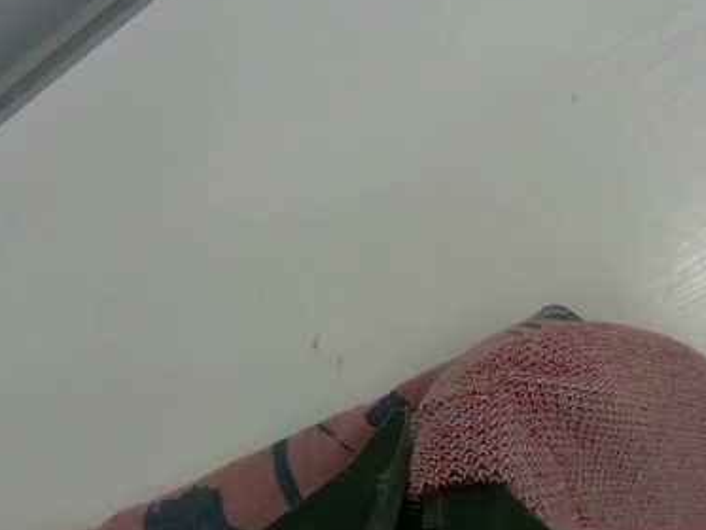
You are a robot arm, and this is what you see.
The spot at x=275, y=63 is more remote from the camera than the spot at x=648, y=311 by three inches.
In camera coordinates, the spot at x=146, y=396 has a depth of seventeen inches.
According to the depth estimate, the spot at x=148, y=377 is seventeen inches from the camera.
